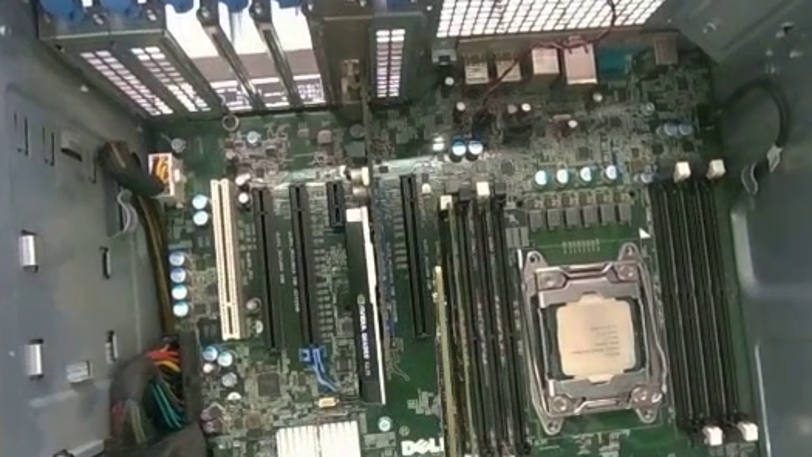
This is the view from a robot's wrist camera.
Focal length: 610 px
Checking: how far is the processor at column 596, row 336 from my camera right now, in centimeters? 34.2
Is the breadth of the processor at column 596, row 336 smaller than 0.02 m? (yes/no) no
